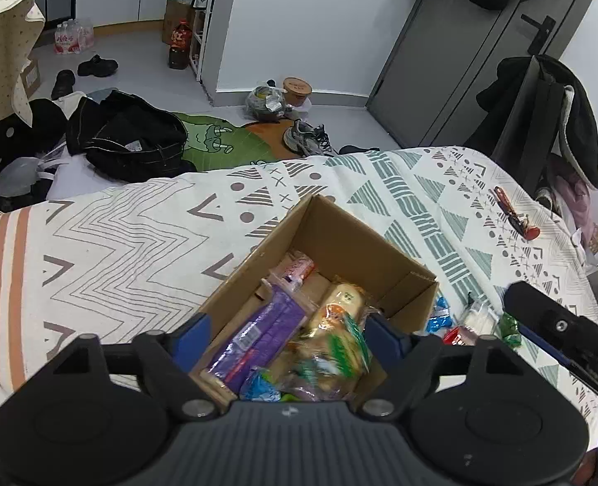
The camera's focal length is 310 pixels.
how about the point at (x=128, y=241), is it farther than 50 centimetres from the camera No.
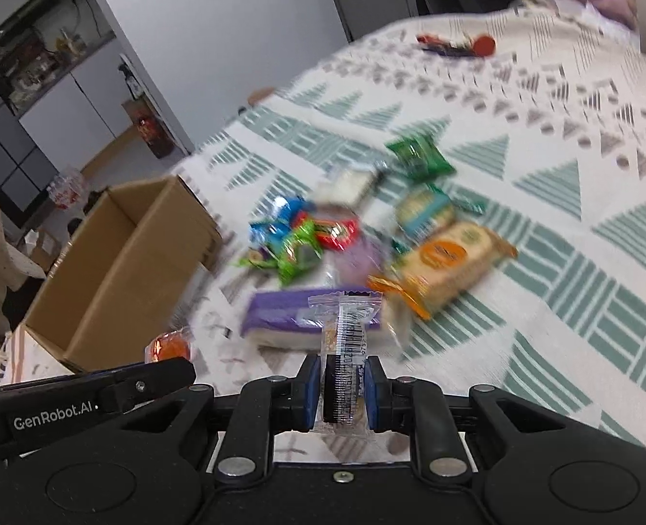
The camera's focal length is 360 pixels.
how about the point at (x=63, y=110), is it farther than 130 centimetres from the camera Yes.
